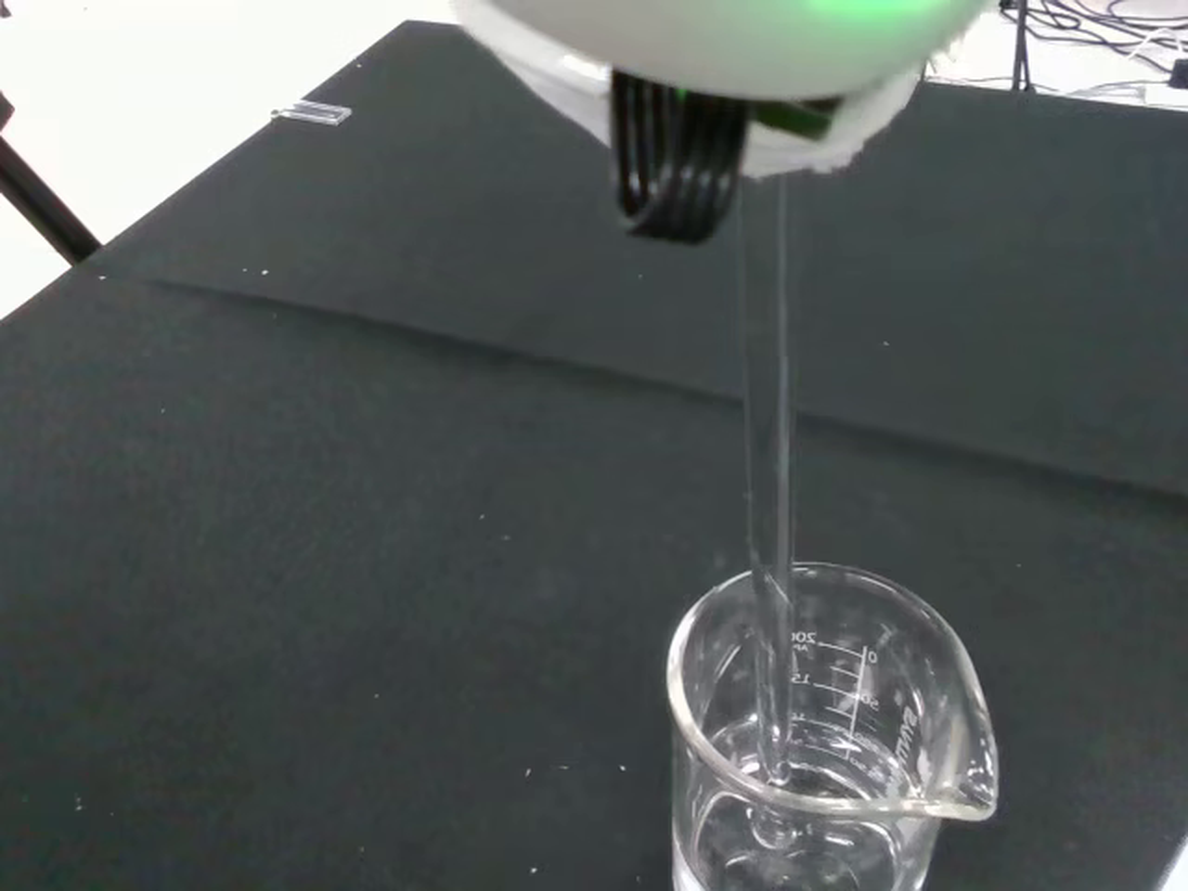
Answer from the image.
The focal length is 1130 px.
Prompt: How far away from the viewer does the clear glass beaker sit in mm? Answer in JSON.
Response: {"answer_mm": 290}

